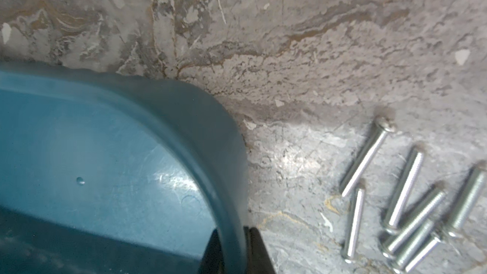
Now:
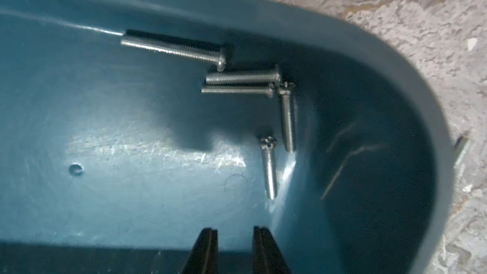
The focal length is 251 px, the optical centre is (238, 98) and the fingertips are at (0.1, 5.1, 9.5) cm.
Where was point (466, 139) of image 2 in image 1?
[481, 170]
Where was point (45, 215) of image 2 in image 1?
[66, 211]
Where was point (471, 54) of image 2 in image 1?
[464, 69]
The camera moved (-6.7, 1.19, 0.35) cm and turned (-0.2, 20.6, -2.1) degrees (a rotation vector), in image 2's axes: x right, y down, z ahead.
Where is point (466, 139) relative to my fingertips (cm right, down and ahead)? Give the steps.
Same point in image 1: (481, 170)
Lens distortion: small
Without the rotation = (481, 170) rotated by (0.2, -20.6, 2.1) degrees = (345, 159)
Parallax in x = 345 - 466 = -121 px
Pixels from centre = 345 - 238 = 107 px
Depth = (focal length × move right - pixels from centre × move ahead) / parallax = (251 × (-6.7) - 107 × 0.35) / (-121) = (-1681.7 - 37.45) / (-121) = -1719.15 / (-121) = 14.2 cm
Right of the camera ≈ 13.0 cm
Down from the camera ≈ 2.2 cm
Offset = (right, down, depth) - fingertips = (13.0, 2.2, 14.2) - (0.1, 5.1, 9.5) = (12.9, -2.9, 4.7) cm
Between the fingers? no
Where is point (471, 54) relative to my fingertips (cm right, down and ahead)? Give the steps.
Same point in image 1: (464, 69)
Lens distortion: small
Without the rotation = (464, 69) rotated by (0.2, -20.6, 2.1) degrees = (337, 79)
Parallax in x = 337 - 471 = -134 px
Pixels from centre = 337 - 238 = 99 px
Depth = (focal length × move right - pixels from centre × move ahead) / parallax = (251 × (-6.7) - 99 × 0.35) / (-134) = (-1681.7 - 34.65) / (-134) = -1716.35 / (-134) = 12.8 cm
Right of the camera ≈ 12.0 cm
Down from the camera ≈ -2.1 cm
Offset = (right, down, depth) - fingertips = (12.0, -2.1, 12.8) - (0.1, 5.1, 9.5) = (11.9, -7.2, 3.3) cm
Between the fingers? no
